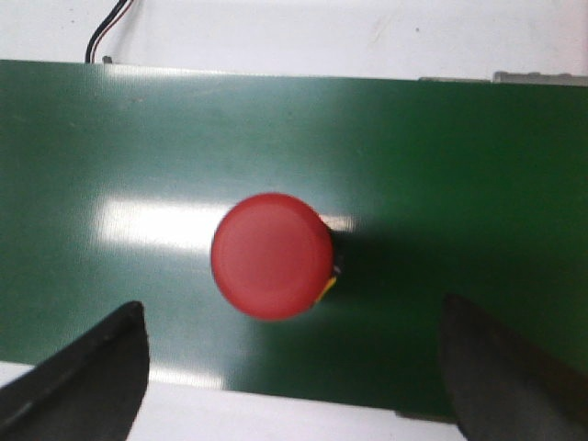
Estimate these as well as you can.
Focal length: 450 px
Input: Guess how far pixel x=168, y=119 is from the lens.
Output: I'd estimate 223 mm.
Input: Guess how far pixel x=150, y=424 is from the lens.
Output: I'd estimate 281 mm.
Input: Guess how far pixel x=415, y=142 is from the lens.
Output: I'd estimate 211 mm.
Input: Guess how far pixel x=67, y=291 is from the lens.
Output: I'd estimate 220 mm.
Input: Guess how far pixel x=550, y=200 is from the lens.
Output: I'd estimate 202 mm.
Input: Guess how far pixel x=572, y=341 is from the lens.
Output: I'd estimate 196 mm.
